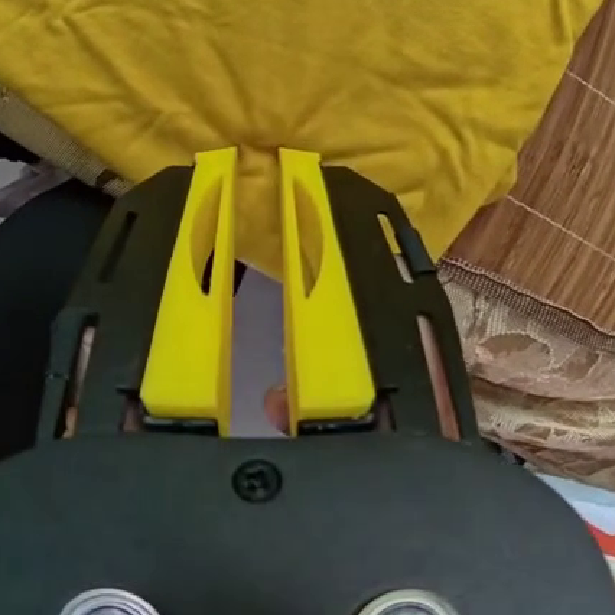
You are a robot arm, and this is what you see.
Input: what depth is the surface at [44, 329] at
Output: 20 cm, roughly.
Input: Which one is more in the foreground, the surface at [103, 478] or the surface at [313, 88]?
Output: The surface at [103, 478] is in front.
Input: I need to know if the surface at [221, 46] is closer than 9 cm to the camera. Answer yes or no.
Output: no
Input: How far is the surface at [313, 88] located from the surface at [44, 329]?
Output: Roughly 20 cm.
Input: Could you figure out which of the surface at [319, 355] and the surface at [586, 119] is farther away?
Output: I think the surface at [586, 119].
